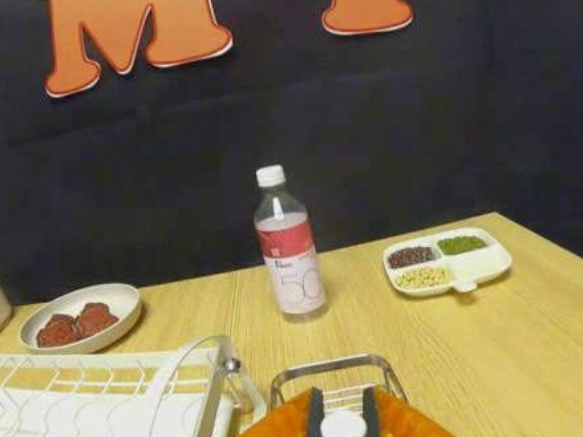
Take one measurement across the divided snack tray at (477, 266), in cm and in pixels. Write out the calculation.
True size ≈ 15.1 cm
Opposite edges: (386, 268), (509, 254)
Apparent size = √((509 - 386)² + (268 - 254)²) = 124 px
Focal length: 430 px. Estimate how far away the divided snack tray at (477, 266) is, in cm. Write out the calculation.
Distance = focal length · true size / apparent size = 430 · 15.1 / 124 = 52.4 cm
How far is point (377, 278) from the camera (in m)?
0.53
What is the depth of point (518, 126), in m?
0.71
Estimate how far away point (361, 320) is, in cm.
44.3
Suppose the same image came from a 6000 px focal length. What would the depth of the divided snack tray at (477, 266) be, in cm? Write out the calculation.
Distance = focal length · true size / apparent size = 6000 · 15.1 / 124 = 730.6 cm
